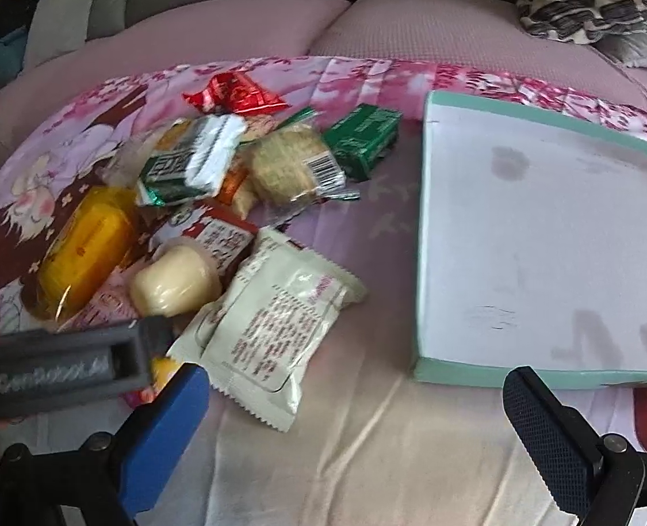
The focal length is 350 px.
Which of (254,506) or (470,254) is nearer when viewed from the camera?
(254,506)

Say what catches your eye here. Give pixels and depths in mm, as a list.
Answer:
- whole teal tray (587, 251): 187 mm

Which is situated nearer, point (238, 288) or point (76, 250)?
point (238, 288)

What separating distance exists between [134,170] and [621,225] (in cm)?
36.7

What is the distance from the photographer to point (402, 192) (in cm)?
23.4

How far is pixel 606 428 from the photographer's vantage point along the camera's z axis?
4.86 inches

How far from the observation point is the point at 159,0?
812 mm

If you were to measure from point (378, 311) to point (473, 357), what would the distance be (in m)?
0.055

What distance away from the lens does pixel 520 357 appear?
156 mm

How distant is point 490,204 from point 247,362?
0.182 m

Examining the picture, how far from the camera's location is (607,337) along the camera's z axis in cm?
15.1

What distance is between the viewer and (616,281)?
0.558ft

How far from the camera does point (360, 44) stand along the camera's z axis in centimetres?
43.9

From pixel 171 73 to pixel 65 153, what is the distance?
197 mm

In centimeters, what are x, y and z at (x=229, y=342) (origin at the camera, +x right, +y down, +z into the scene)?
(-4.2, 3.5, 15.0)

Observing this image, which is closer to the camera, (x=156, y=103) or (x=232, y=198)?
(x=232, y=198)

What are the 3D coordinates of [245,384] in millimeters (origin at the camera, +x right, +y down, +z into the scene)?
(-36, 54, 150)

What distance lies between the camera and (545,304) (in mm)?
170
